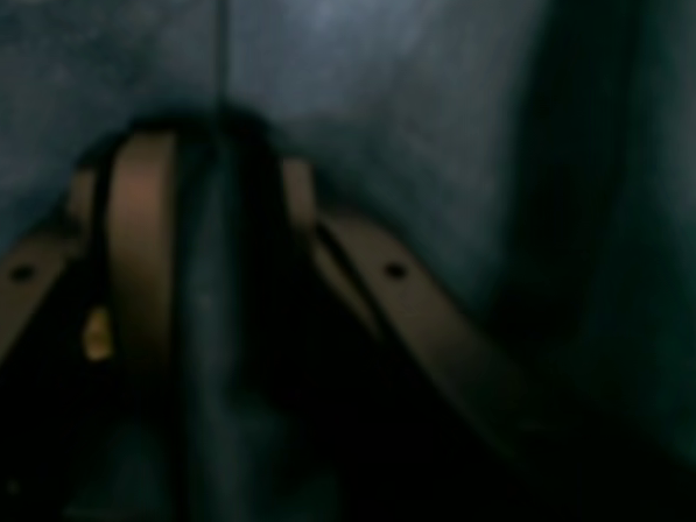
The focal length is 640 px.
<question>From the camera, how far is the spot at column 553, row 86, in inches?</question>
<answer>about 4.4 inches</answer>
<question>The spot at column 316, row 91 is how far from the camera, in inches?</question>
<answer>about 4.1 inches</answer>
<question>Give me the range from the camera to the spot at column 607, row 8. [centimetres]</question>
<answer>about 10.9 centimetres</answer>
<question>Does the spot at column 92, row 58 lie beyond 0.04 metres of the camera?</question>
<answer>yep</answer>
